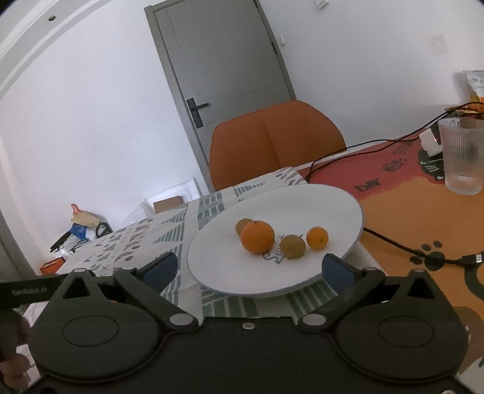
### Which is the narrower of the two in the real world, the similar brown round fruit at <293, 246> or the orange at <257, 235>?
The similar brown round fruit

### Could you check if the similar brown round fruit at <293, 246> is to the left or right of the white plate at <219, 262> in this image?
Right

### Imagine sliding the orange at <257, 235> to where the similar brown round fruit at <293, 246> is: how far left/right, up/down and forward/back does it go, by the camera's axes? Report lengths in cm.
3.7 cm to the right, 0.8 cm down, 2.5 cm back

